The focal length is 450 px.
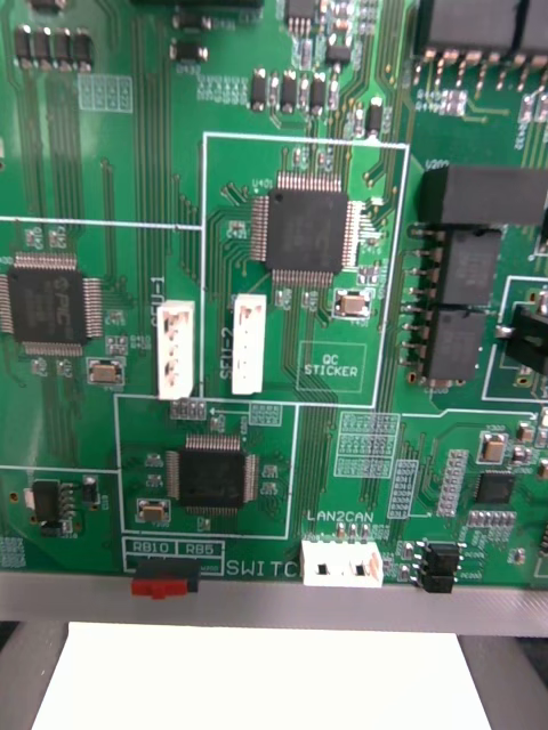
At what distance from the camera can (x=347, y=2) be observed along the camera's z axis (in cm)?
4.4

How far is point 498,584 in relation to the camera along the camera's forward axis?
0.065 m

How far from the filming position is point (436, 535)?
6.2cm

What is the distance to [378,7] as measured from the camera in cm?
4.4

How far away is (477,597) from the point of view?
0.065 m

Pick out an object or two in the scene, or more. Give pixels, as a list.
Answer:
- board (297, 227)
